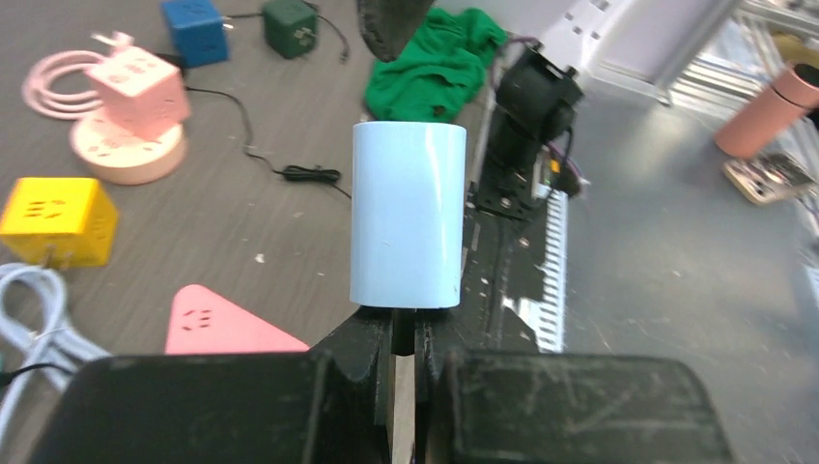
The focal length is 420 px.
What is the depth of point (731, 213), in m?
0.588
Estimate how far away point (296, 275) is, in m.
0.417
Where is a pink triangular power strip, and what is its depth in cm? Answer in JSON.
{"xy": [211, 328], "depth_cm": 34.0}
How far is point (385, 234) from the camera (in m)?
0.097
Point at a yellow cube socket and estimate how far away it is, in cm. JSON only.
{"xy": [58, 221], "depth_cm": 33.8}
